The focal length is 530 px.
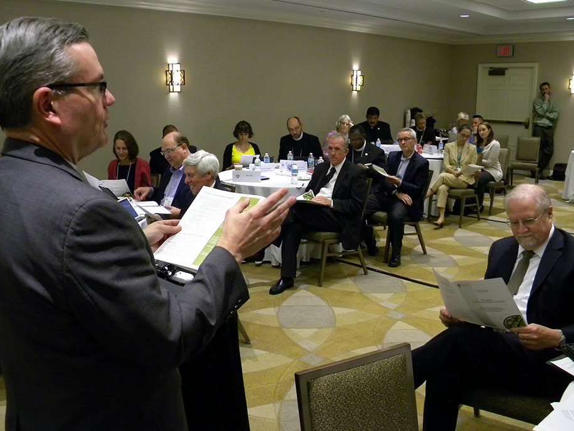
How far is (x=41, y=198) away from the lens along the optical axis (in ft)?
2.91

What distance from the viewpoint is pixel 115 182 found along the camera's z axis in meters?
4.78

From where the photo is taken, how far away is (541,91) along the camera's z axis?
11.8m

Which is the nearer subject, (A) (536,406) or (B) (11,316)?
(B) (11,316)

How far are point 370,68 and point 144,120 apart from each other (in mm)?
5421

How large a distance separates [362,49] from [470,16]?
2.13 metres

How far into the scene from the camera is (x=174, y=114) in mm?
7998

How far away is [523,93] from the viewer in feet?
40.6

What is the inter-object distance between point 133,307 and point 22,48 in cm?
48

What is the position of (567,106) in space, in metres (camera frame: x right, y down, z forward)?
(6.14, -2.38, 11.72)

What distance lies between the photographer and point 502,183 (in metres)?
8.22

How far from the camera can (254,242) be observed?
3.92ft

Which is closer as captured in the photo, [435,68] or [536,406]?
[536,406]

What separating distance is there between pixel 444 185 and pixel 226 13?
4253 millimetres

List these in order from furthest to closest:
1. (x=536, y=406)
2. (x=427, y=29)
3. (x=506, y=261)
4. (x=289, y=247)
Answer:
1. (x=427, y=29)
2. (x=289, y=247)
3. (x=506, y=261)
4. (x=536, y=406)

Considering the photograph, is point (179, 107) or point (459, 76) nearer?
point (179, 107)

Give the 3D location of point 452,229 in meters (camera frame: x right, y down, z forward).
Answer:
(2.22, 0.19, 7.14)

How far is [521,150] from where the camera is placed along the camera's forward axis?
10353mm

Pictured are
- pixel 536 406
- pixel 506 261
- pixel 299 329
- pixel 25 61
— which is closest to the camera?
pixel 25 61

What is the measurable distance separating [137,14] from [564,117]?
9362mm

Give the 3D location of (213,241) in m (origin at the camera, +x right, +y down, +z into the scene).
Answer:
(-0.21, 0.08, 1.52)

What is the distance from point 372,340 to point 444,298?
1606mm

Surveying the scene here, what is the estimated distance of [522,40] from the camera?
40.3 feet
